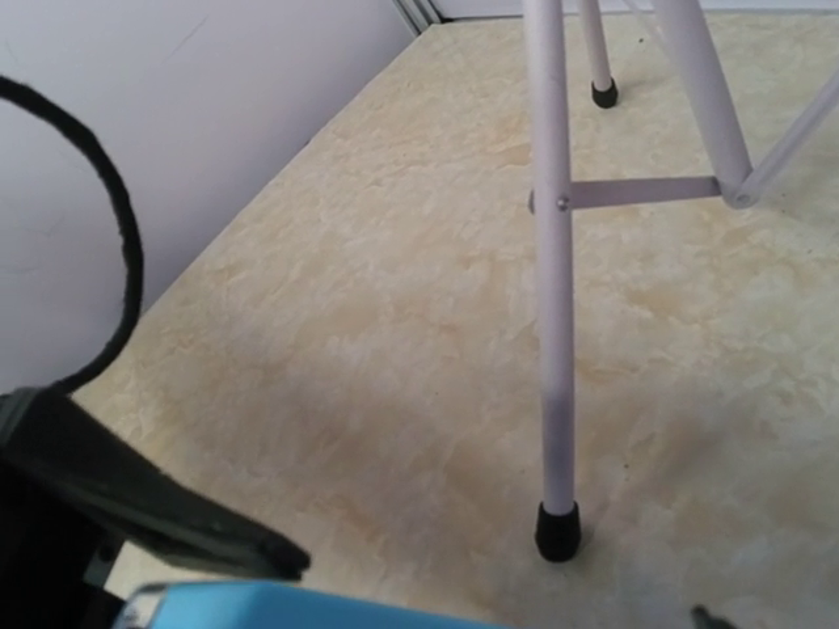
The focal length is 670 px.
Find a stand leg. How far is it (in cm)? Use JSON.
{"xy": [557, 530], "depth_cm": 27.2}
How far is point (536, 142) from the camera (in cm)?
22.0
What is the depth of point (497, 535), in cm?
31.2
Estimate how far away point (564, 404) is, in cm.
25.3
